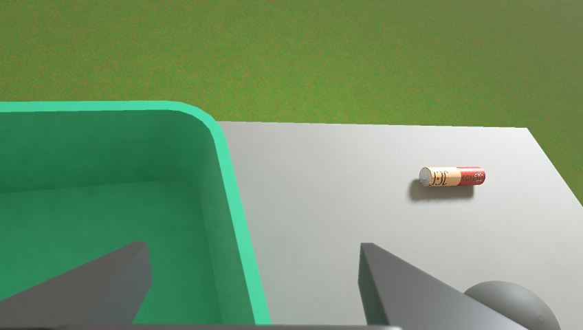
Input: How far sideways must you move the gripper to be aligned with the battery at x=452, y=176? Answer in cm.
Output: Looks like 16.3 cm right.
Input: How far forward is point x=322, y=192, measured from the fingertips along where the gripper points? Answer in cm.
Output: 19.5 cm in the pointing direction.
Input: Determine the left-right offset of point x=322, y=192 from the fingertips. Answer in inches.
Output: Roughly 1.5 in right for point x=322, y=192.
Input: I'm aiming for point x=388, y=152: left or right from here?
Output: That's right.
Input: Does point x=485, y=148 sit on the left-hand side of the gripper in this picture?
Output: no
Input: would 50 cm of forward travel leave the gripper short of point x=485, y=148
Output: no
